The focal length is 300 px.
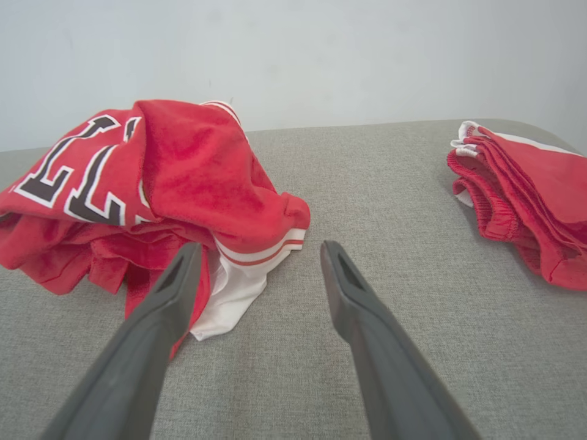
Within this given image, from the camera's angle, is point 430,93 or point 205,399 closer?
point 205,399

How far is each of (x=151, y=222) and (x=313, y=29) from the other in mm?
494

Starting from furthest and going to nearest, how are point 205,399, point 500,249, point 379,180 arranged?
1. point 379,180
2. point 500,249
3. point 205,399

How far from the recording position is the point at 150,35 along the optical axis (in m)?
0.514

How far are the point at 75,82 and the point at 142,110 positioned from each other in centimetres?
57.0

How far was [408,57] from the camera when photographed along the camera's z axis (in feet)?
1.757

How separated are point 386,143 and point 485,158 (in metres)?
0.142

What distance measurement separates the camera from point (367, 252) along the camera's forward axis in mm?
234

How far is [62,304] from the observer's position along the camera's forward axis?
0.674 ft

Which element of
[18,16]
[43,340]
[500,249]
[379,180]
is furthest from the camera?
[18,16]

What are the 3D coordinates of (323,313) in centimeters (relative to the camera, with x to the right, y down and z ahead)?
(2.0, 6.2, 19.6)

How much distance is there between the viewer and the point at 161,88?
1.852 feet

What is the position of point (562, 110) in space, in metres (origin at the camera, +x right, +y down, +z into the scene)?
(0.494, -0.202, 0.578)

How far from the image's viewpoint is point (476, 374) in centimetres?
16.7

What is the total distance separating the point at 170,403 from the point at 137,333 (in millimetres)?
124

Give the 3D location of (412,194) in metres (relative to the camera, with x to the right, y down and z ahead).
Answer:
(0.110, -0.024, 0.288)

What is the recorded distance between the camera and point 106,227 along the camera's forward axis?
149 mm

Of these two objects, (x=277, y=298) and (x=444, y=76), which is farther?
(x=444, y=76)

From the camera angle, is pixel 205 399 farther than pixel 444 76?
No

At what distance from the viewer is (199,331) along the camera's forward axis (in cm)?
17.7

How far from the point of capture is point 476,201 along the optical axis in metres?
0.248

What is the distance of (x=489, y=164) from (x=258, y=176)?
18.0 cm

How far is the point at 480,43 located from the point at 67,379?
0.692 metres
